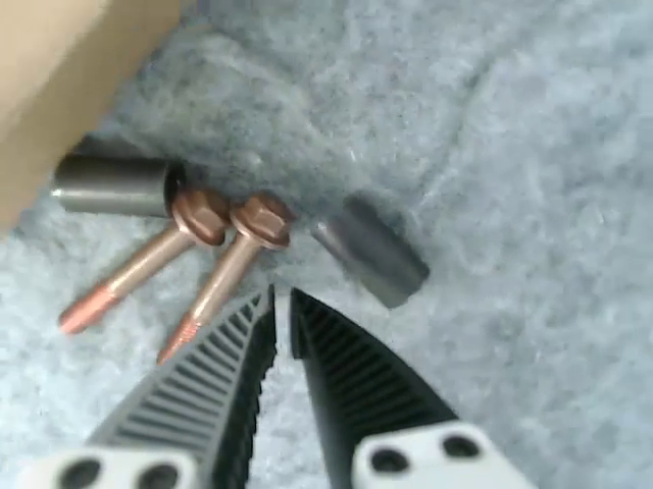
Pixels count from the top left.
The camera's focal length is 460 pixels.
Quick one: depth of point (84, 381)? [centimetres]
18.8 cm.
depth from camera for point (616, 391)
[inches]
6.0 in.
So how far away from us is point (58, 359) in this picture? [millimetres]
186 mm.
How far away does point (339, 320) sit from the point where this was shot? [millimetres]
114 mm.
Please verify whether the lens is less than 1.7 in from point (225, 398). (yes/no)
No.
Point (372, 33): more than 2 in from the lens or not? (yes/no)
Yes.
